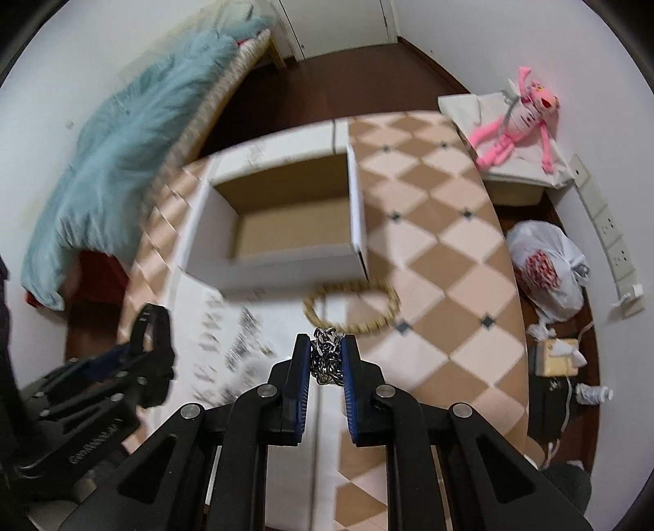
The depth of the point at (478,261) is 22 cm.
The depth of the point at (198,384) is 25 cm.
The depth of the point at (269,409) is 7 cm.
The depth of the point at (296,259) is 20 cm.
